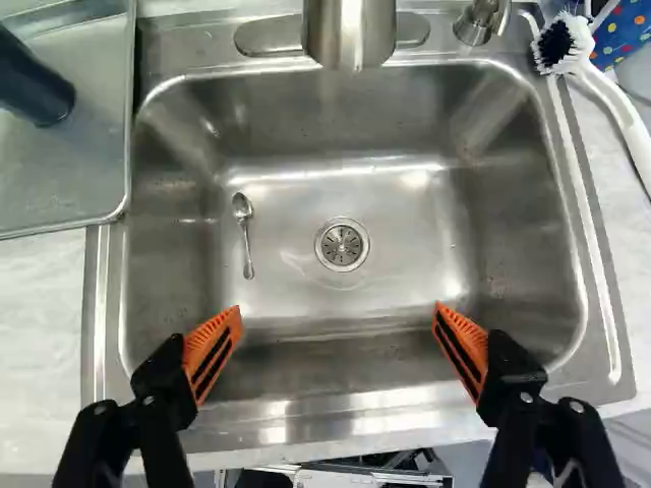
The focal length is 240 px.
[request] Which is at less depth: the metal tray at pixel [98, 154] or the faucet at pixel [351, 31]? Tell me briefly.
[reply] the faucet
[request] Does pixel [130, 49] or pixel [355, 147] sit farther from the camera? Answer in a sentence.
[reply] Pixel [355, 147] is the farther one.
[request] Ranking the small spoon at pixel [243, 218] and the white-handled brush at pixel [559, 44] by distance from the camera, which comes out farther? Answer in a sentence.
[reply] I'd go with the small spoon.
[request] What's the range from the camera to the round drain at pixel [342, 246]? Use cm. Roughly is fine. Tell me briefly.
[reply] 51 cm.
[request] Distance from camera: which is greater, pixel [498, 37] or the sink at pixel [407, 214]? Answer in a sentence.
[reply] That's the sink at pixel [407, 214].
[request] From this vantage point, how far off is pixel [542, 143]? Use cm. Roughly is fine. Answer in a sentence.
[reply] It's about 32 cm away.
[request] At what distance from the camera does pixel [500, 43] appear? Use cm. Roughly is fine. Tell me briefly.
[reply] Approximately 33 cm.
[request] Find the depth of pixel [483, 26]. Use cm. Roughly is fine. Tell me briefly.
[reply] About 31 cm.
